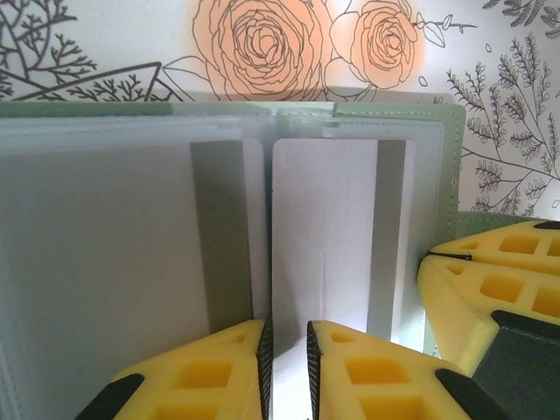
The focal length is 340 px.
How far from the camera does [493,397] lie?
0.316ft

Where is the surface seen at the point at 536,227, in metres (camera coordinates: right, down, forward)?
(0.086, 0.006, 0.115)

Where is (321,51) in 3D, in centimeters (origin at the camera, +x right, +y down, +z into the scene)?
(1.1, -4.6, 9.7)

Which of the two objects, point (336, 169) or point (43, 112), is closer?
point (43, 112)

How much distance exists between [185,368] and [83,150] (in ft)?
0.160

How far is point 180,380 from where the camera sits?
6.5cm

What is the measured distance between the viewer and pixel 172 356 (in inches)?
2.73

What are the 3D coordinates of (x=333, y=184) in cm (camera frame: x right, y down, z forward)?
(1.5, -0.8, 10.2)

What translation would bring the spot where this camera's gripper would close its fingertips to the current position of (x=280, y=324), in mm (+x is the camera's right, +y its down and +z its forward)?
(-3, -1, 6)

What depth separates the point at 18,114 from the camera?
6.8 centimetres

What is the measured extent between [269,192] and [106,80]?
4.6cm

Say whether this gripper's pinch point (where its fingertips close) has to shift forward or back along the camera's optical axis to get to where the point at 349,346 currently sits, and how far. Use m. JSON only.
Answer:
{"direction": "back", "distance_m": 0.021}

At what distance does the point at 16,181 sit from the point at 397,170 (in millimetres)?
107

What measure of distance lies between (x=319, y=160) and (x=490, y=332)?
6.4cm

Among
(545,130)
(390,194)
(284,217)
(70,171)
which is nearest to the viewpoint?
(70,171)

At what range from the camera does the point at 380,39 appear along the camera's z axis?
0.106m

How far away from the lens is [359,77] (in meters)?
0.105

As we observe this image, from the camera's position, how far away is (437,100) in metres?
0.122

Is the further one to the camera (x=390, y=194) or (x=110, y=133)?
(x=390, y=194)

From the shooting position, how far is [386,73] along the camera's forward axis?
109mm

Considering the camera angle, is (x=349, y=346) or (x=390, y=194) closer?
(x=349, y=346)

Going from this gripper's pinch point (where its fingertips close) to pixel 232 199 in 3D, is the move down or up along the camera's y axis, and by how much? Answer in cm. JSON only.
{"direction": "up", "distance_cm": 3.7}

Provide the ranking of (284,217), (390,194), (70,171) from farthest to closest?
(390,194), (284,217), (70,171)

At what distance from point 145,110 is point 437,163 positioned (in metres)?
0.106

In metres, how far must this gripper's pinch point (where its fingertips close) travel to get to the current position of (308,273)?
0.019

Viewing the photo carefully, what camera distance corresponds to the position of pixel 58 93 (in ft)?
0.231

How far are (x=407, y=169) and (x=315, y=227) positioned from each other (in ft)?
0.150
